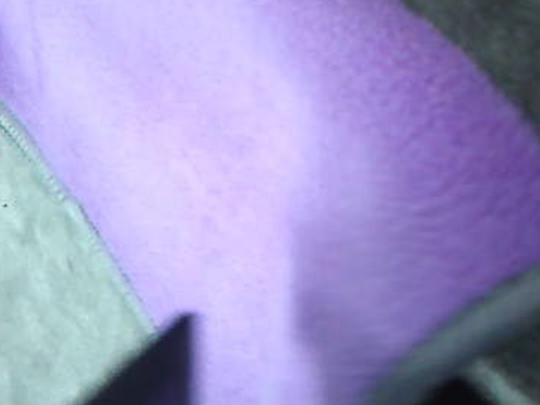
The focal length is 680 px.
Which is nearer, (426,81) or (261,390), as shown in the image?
(426,81)

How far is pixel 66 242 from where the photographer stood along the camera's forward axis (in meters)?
0.24

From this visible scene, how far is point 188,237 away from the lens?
0.17 metres

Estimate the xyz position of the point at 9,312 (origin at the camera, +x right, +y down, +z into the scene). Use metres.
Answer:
(-0.112, 0.047, 0.299)

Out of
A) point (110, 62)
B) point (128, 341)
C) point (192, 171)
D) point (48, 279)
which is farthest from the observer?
point (48, 279)

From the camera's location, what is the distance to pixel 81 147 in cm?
20.7

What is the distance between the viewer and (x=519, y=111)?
108 millimetres

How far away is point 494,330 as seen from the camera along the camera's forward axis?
0.10m

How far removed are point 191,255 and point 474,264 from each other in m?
0.08

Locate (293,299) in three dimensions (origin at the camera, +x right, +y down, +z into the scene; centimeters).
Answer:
(0.4, 1.8, 12.6)

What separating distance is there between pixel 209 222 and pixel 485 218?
0.247ft

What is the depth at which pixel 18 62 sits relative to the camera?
22.8cm

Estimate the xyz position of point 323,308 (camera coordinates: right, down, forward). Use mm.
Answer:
(9, 18, 118)

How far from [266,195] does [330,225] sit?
0.078 feet

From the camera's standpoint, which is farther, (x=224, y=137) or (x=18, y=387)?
(x=18, y=387)

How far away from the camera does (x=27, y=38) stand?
22.1cm

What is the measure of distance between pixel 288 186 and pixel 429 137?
0.108ft

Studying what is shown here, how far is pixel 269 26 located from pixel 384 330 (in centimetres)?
6.0

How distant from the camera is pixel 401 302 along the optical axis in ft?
0.35

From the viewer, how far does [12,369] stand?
1.008ft

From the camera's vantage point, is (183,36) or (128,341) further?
(128,341)

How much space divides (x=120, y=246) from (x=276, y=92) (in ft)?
0.29

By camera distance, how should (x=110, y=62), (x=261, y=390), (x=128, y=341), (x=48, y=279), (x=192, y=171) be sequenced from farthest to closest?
(x=48, y=279) > (x=128, y=341) > (x=110, y=62) > (x=192, y=171) > (x=261, y=390)
